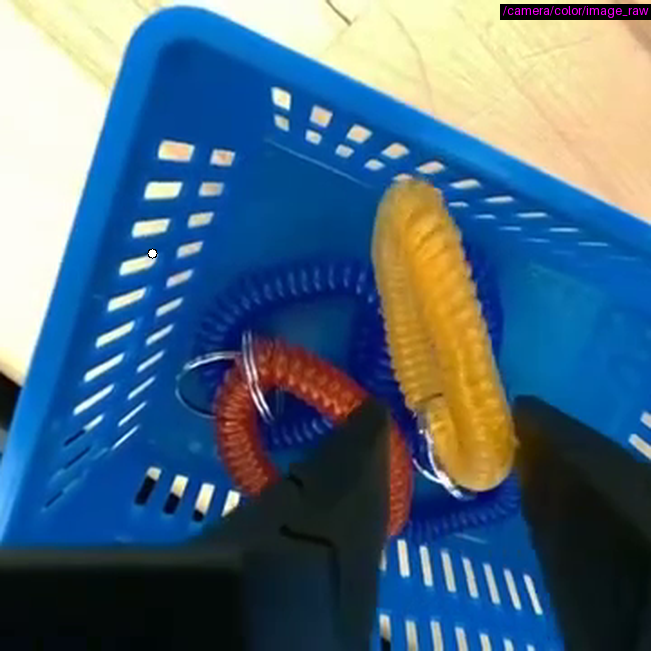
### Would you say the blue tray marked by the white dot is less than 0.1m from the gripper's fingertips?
Yes.

